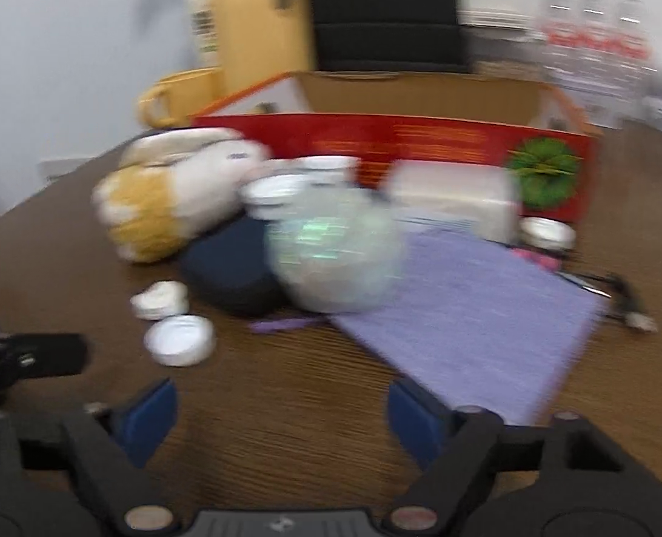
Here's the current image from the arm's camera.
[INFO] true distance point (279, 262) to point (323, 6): 589 millimetres
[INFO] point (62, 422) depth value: 76 millimetres
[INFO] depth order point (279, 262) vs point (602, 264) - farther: Point (602, 264)
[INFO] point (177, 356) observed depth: 209 millimetres
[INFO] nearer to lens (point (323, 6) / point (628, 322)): Point (628, 322)
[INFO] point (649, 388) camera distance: 175 millimetres
